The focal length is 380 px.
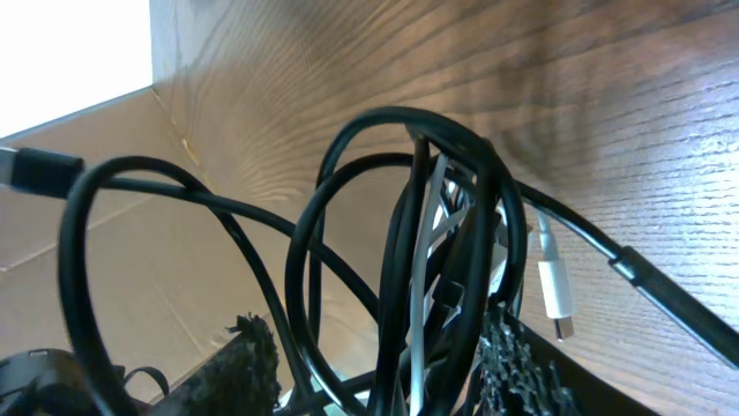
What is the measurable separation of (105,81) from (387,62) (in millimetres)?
775

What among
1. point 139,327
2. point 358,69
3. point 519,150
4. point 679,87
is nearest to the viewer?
point 679,87

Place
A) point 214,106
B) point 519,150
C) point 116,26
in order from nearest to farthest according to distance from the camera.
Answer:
point 519,150, point 214,106, point 116,26

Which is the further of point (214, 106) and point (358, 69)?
point (214, 106)

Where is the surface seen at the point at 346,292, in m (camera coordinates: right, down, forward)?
(-0.027, 0.124, 0.539)

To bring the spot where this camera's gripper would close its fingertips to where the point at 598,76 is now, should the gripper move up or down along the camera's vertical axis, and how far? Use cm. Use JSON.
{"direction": "up", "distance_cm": 8.7}

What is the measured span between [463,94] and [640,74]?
83 mm

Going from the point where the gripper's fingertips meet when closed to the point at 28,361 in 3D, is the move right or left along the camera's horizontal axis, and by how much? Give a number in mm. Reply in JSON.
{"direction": "left", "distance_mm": 184}

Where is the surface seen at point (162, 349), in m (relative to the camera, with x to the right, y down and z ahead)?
(-0.457, 0.321, 0.833)

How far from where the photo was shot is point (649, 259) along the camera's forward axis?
0.564 ft

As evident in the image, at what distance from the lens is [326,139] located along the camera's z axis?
350mm

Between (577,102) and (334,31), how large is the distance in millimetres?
169

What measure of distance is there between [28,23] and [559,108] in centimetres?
74.2

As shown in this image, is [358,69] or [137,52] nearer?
[358,69]

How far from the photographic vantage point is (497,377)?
0.239ft

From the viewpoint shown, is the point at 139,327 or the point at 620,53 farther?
the point at 139,327

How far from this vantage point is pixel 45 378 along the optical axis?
0.610 ft

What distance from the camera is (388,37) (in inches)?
8.85

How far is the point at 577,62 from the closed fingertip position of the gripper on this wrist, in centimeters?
14.0

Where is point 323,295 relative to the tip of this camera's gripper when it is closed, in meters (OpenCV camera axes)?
(-0.072, 0.117, 0.548)

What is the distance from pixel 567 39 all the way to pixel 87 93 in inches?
35.82

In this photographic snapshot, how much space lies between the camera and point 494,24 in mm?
171

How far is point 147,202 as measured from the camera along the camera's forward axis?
0.841 m

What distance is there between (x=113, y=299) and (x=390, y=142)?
803 mm

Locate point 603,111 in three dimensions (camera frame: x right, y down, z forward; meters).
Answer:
(0.099, -0.039, 0.155)

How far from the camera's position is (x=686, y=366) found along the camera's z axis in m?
0.186

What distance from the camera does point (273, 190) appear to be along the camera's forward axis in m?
0.555
